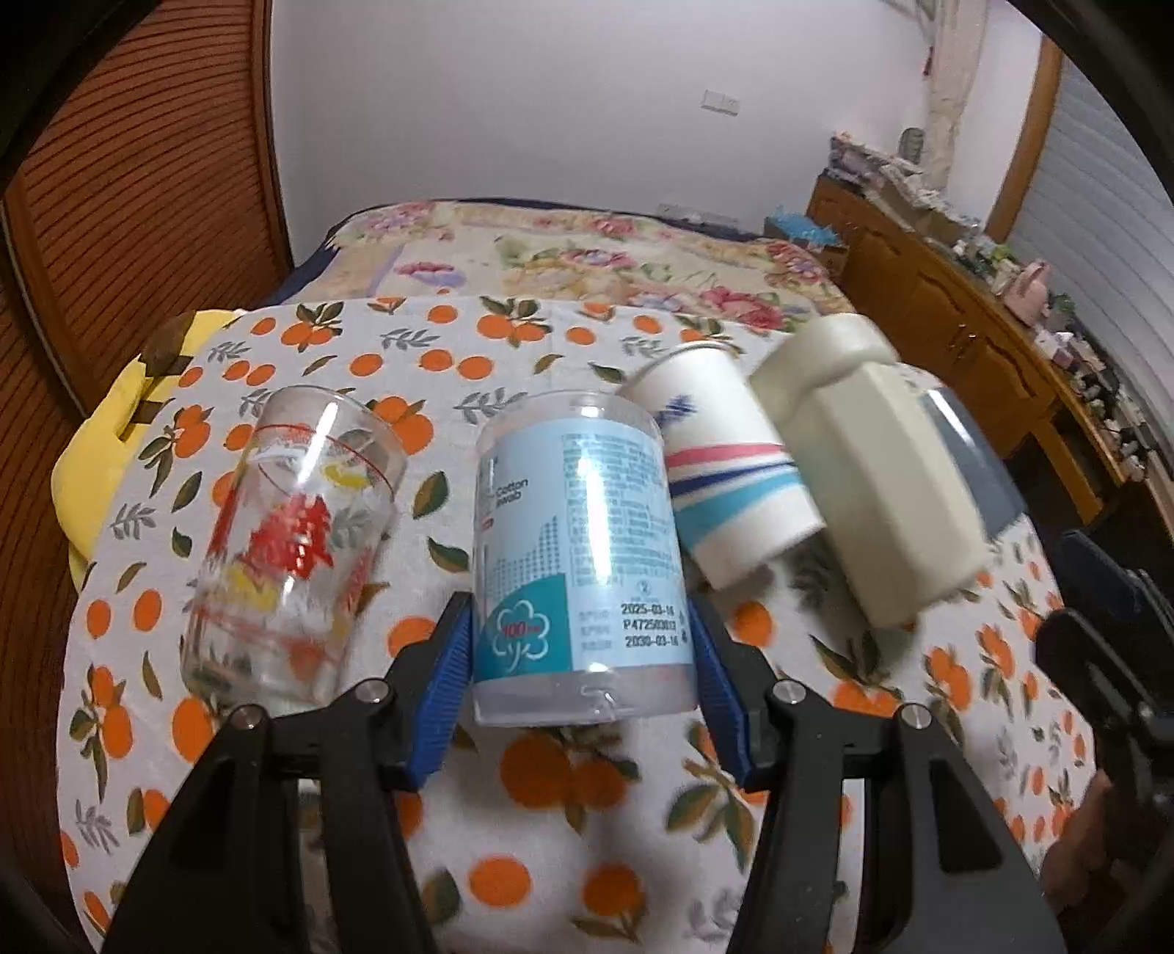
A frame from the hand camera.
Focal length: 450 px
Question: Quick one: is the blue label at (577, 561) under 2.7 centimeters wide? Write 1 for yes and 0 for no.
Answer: 0

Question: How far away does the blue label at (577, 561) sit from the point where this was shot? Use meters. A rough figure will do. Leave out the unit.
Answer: 0.09

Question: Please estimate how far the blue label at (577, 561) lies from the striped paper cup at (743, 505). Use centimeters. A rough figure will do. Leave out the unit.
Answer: 8

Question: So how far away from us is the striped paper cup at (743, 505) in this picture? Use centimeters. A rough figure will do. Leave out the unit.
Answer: 15

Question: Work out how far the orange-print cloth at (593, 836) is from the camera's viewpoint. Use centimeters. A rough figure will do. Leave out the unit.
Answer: 12

